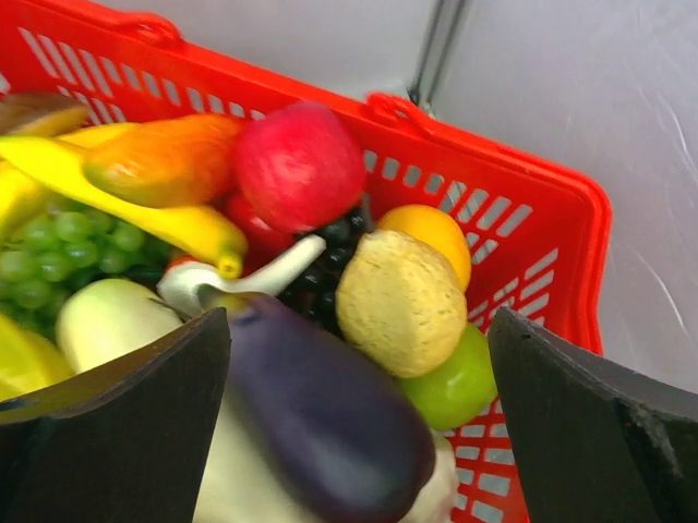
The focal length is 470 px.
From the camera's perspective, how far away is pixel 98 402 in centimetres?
7.8

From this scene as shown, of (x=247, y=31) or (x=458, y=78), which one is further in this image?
(x=458, y=78)

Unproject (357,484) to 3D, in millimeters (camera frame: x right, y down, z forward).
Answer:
(4, 98, 205)

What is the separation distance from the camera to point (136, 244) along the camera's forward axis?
317 millimetres

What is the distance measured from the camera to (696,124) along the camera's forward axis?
28.4 centimetres

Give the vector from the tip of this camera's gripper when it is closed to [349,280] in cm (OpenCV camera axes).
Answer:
(-0.3, -0.7, 9.9)

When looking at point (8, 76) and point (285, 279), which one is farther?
point (8, 76)

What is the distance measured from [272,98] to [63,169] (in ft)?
0.433

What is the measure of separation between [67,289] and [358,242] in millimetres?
183

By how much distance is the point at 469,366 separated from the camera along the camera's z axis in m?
0.277

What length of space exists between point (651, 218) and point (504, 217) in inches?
4.49

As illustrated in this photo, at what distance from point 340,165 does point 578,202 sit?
146 mm

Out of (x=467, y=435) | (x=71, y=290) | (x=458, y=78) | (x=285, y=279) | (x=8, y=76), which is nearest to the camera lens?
(x=285, y=279)

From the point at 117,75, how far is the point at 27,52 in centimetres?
7.0

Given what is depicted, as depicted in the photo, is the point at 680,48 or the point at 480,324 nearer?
the point at 680,48

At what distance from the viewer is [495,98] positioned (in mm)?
485

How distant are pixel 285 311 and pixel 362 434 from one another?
0.070m

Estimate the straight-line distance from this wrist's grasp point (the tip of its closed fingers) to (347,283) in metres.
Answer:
0.102

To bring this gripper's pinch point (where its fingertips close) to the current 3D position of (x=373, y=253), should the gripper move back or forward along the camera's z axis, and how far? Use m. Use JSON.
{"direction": "forward", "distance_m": 0.091}

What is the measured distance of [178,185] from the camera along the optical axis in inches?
10.86

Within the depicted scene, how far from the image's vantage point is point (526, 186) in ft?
0.951

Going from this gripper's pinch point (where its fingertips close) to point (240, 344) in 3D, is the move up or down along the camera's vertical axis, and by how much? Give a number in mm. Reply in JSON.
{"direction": "down", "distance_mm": 22}

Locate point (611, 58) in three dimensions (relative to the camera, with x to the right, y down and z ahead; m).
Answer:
(0.189, -0.147, 0.332)

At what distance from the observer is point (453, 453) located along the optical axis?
297mm

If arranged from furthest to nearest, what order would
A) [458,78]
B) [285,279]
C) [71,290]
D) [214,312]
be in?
[458,78] > [71,290] > [285,279] > [214,312]

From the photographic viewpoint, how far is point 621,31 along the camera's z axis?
1.042 ft

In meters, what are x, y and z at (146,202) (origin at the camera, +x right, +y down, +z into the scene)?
(-0.117, -0.035, 0.277)
